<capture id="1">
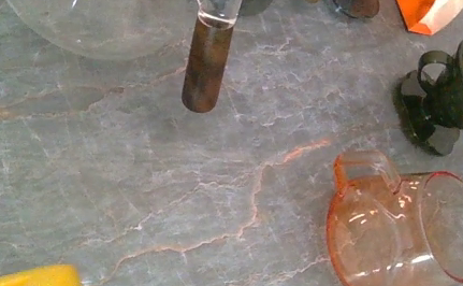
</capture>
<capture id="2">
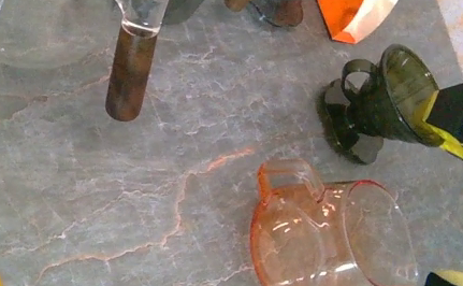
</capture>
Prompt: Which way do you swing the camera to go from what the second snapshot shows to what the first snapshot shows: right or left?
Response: left

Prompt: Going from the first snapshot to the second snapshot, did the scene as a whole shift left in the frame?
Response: yes

